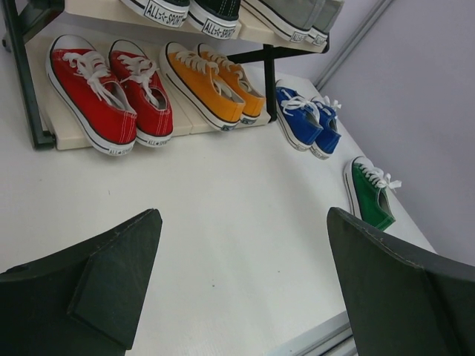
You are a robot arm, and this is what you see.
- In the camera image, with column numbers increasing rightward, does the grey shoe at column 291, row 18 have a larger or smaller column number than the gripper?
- larger
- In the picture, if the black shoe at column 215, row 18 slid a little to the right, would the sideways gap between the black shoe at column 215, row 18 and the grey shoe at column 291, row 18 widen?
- no
